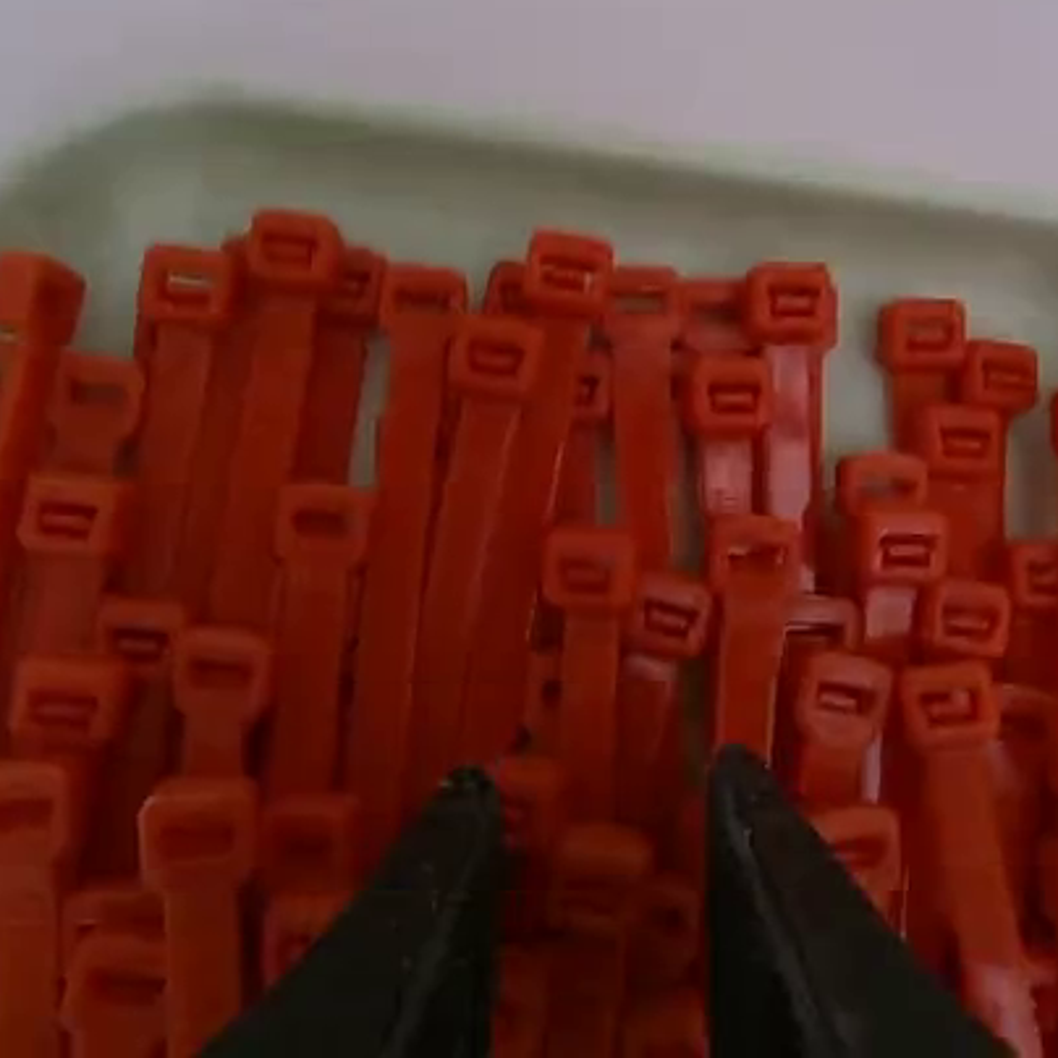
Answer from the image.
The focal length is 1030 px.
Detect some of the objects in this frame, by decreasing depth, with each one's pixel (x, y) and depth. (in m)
- red cable tie: [920, 344], 0.117 m
- red cable tie: [962, 449], 0.116 m
- red cable tie: [420, 305], 0.113 m
- red cable tie: [792, 310], 0.113 m
- red cable tie: [645, 318], 0.113 m
- red cable tie: [346, 320], 0.112 m
- red cable tie: [566, 276], 0.110 m
- red cable tie: [291, 257], 0.109 m
- red cable tie: [752, 566], 0.108 m
- red cable tie: [493, 362], 0.107 m
- red cable tie: [666, 627], 0.105 m
- red cable tie: [587, 574], 0.103 m
- red cable tie: [949, 711], 0.101 m
- red cable tie: [218, 674], 0.100 m
- red cable tie: [197, 839], 0.087 m

